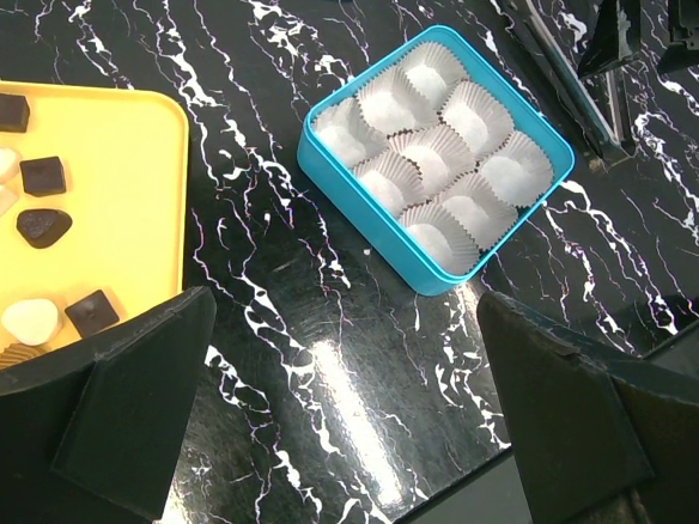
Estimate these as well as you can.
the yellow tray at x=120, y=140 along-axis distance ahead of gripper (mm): 230
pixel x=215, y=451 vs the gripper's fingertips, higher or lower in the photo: lower
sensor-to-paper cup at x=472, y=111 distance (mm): 447
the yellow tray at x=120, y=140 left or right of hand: left
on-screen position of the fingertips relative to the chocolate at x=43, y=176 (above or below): below
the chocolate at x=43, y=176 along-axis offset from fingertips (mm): 178
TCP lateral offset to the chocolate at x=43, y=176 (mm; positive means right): -231
